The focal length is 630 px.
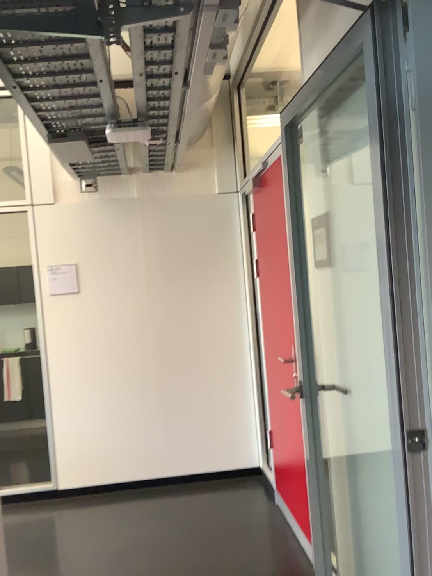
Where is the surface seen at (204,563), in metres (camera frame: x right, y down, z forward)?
(-0.06, 1.45, 3.24)

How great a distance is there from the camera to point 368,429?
2.06 meters

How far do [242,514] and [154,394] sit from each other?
44.0 inches

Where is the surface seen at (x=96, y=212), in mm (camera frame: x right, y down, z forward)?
(-874, -549, 4574)

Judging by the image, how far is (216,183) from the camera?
4.66m

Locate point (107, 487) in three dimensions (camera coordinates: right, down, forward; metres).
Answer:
(-0.79, 1.46, 4.53)

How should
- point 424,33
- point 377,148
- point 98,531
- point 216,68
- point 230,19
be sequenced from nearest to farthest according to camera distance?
1. point 424,33
2. point 377,148
3. point 230,19
4. point 216,68
5. point 98,531

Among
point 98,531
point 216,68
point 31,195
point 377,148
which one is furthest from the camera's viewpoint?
point 31,195

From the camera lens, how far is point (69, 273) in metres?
4.54

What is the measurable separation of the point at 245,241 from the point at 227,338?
0.73m

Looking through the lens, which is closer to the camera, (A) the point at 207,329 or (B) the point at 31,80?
(B) the point at 31,80

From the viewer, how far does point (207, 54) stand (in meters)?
2.28

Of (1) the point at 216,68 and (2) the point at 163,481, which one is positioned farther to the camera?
(2) the point at 163,481

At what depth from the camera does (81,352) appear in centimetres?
455

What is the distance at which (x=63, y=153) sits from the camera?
145 inches

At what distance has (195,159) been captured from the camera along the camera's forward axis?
15.4 ft

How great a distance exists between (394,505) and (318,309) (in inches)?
39.3

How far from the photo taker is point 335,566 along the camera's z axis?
2.42 meters

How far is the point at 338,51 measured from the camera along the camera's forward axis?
167 centimetres

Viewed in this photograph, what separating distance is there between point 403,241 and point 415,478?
1.86 feet

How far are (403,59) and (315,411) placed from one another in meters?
1.34

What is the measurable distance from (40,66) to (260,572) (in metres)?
2.51
